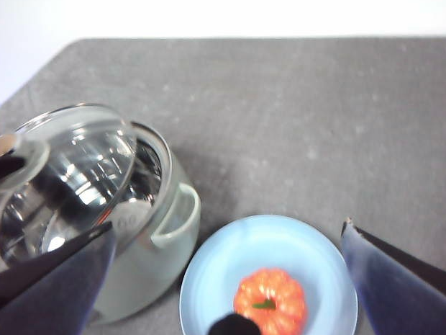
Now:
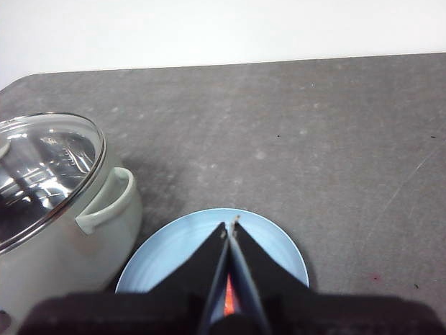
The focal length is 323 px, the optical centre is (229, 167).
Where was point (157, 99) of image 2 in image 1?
[206, 77]
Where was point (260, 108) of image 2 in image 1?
[314, 96]
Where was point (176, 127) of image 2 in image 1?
[227, 113]
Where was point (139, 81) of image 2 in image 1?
[188, 53]
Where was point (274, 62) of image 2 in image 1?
[330, 36]
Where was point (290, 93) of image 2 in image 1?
[347, 79]
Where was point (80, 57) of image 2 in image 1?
[129, 24]
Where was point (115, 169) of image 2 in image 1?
[180, 186]
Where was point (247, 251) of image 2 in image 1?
on the gripper
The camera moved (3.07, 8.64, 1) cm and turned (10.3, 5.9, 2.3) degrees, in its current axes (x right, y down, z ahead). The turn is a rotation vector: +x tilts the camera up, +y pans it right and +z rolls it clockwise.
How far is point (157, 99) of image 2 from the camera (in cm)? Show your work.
In image 1: (206, 77)
Lens distortion: small
Corrected for the turn = (206, 77) rotated by (-10.3, -5.9, -2.3) degrees = (171, 138)
Shift in y = 138 − 99 = 39 px
Pixels from centre = 138 − 167 = -29 px
Depth = (focal length × move down − pixels from centre × move ahead) ÷ shift = (323 × 8.64 − (-29) × 1) ÷ 39 = (2790.72 − (-29)) ÷ 39 = 2819.72 ÷ 39 = 72.3 cm
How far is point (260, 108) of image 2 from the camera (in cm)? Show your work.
In image 1: (314, 96)
Lens distortion: small
Corrected for the turn = (314, 96) rotated by (-10.3, -5.9, -2.3) degrees = (276, 154)
Shift in y = 154 − 108 = 46 px
Pixels from centre = 154 − 167 = -13 px
Depth = (focal length × move down − pixels from centre × move ahead) ÷ shift = (323 × 8.64 − (-13) × 1) ÷ 46 = (2790.72 − (-13)) ÷ 46 = 2803.72 ÷ 46 = 61.0 cm
